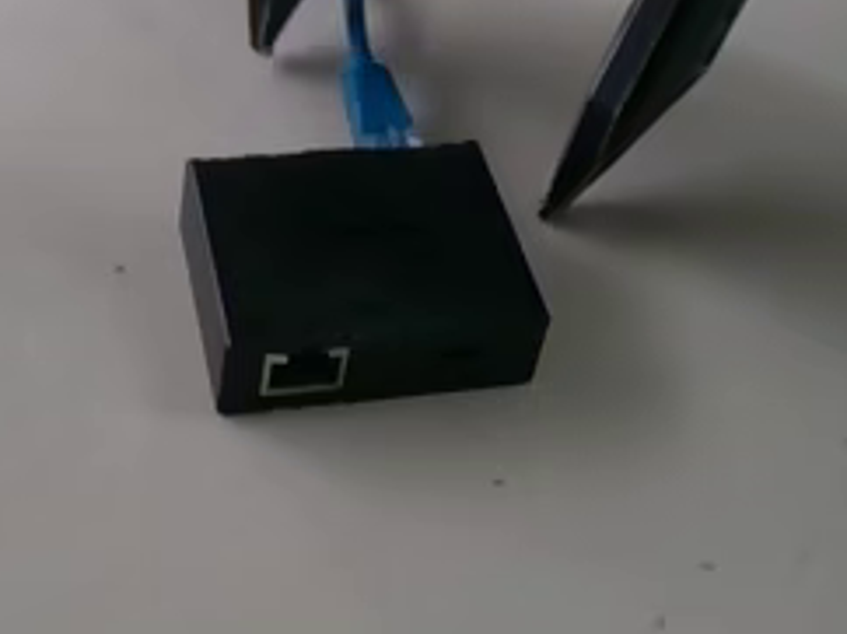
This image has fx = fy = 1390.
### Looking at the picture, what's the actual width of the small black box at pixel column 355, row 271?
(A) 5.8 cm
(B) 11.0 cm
(A)

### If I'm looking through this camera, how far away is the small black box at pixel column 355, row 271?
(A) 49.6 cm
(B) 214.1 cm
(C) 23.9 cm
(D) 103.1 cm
(C)

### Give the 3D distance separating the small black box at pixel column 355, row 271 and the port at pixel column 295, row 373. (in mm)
21 mm.

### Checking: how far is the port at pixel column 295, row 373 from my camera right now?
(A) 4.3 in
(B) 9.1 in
(B)

